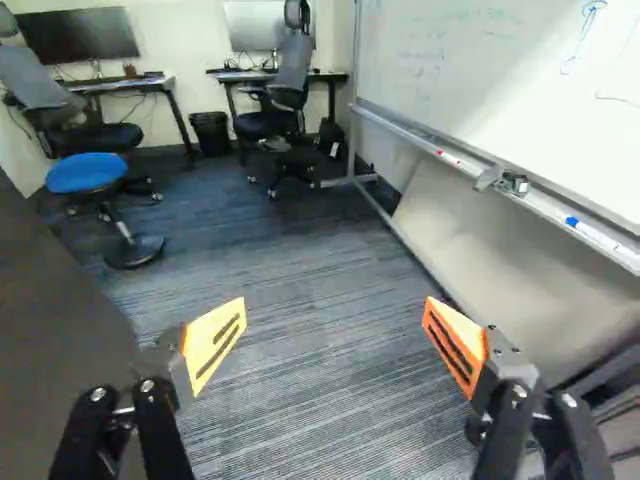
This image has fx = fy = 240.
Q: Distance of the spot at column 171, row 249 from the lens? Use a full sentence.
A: From where the picture was taken, the spot at column 171, row 249 is about 1.511 m away.
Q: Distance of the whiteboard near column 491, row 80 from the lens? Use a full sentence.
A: From where the picture was taken, the whiteboard near column 491, row 80 is about 0.757 m away.
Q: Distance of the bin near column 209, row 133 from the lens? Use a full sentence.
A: From where the picture was taken, the bin near column 209, row 133 is about 2.585 m away.
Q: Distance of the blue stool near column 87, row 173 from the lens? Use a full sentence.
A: From where the picture was taken, the blue stool near column 87, row 173 is about 1.073 m away.
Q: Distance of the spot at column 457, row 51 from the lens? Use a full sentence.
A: From where the picture was taken, the spot at column 457, row 51 is about 0.849 m away.
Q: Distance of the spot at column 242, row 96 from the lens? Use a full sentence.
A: From where the picture was taken, the spot at column 242, row 96 is about 2.637 m away.
